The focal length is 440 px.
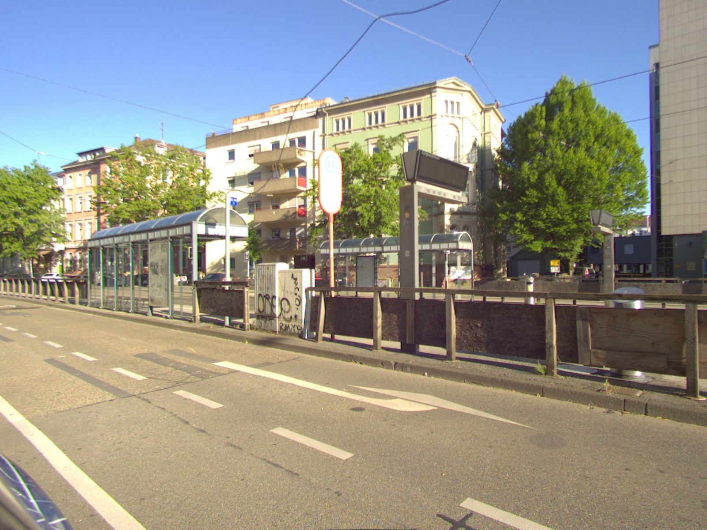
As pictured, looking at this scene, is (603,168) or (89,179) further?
(89,179)

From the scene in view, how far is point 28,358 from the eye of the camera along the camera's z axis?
8.02 m

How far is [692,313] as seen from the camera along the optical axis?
14.4ft

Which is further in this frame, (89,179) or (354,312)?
(89,179)

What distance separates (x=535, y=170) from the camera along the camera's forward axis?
30.0 m

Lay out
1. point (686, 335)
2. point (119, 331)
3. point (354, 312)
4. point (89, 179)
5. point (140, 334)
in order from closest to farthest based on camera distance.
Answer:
point (686, 335) → point (354, 312) → point (140, 334) → point (119, 331) → point (89, 179)

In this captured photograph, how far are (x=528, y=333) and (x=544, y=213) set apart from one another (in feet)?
81.9

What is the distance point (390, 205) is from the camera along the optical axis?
99.2ft

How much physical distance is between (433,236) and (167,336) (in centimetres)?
2729

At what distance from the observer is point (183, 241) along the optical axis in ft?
47.3

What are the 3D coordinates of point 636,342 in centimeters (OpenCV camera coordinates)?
(311, 83, 472)

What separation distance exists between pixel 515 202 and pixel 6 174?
196 feet

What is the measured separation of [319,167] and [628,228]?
106 feet

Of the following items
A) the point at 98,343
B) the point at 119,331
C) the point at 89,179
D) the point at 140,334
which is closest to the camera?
the point at 98,343

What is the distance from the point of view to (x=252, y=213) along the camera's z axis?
1787 inches

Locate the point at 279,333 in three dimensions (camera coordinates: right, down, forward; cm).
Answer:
(-151, 138, 918)

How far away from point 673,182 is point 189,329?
36.2m

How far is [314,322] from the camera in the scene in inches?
337

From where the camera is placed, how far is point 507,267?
5030 centimetres

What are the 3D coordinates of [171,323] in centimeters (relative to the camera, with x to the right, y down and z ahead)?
(-473, 148, 1169)

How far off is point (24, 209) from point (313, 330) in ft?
201

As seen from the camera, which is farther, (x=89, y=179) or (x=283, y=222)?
(x=89, y=179)

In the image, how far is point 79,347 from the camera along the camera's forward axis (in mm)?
9124
